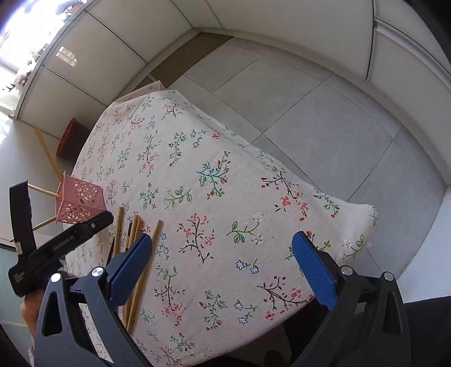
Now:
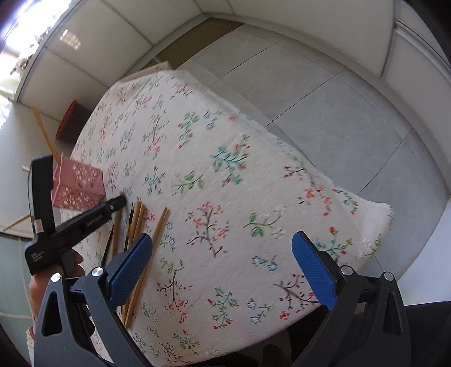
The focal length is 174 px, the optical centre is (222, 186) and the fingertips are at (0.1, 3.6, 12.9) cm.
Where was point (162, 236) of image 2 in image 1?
[157, 245]
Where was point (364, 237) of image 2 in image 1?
[344, 239]
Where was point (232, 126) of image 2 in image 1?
[215, 143]
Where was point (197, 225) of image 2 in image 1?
[187, 234]
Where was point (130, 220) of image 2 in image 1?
[129, 232]
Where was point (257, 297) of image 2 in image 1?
[243, 298]
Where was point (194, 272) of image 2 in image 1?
[187, 277]
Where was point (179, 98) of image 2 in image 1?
[169, 118]
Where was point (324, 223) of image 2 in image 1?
[300, 228]
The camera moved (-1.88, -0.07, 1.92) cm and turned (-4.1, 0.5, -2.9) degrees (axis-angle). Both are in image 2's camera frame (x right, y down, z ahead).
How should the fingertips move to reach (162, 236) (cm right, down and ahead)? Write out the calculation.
Match in image 1: (157, 245)
Lens distortion: small
Without the rotation = (157, 245) rotated by (4.1, -0.5, 2.9) degrees = (154, 228)
Shift in x = 154 - 162 = -8 px, too small to triangulate
Depth by eye: about 19.7 cm
Right of the camera: about -7.4 cm
Down from the camera: about 6.0 cm
From the fingertips = (right, down, depth) - fingertips = (-7.4, 6.0, 19.7) - (0.1, 3.6, 12.9) = (-7.5, 2.4, 6.8) cm
Between the fingers? no
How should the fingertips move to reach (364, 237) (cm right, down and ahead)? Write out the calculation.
Match in image 1: (344, 239)
Lens distortion: too large to triangulate
Depth by eye: about 11.8 cm
Right of the camera: about 13.4 cm
Down from the camera: about 4.8 cm
From the fingertips = (right, down, depth) - fingertips = (13.4, 4.8, 11.8) - (0.1, 3.6, 12.9) = (13.3, 1.2, -1.1) cm
Between the fingers? no
